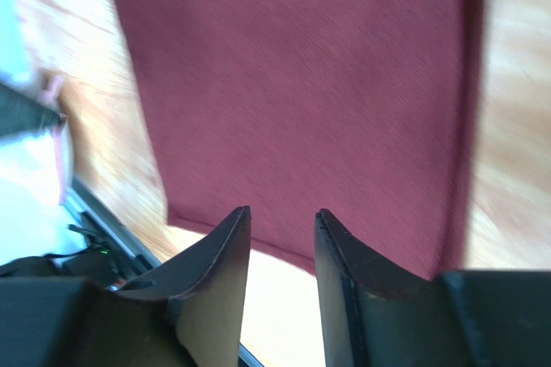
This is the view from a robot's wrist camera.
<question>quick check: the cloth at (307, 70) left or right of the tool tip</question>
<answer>right</answer>
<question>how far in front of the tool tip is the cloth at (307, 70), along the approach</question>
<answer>about 10.0 cm</answer>
